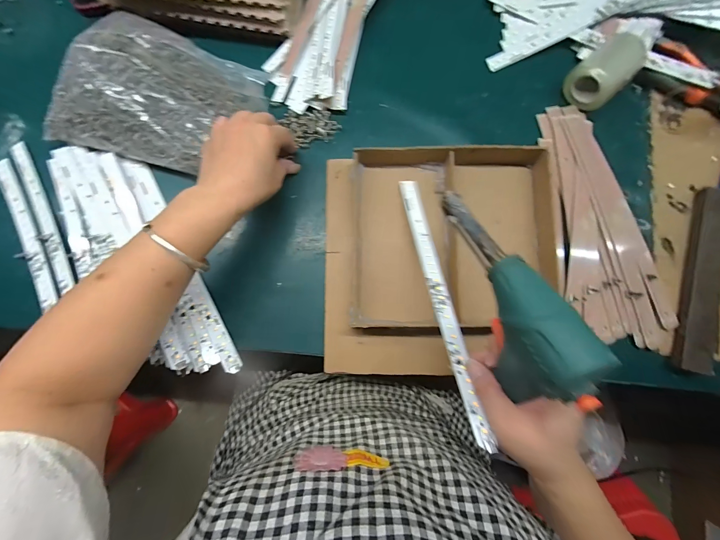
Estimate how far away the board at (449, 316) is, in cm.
31.0
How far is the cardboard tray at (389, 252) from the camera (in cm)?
35.4
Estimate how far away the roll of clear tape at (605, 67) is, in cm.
36.6
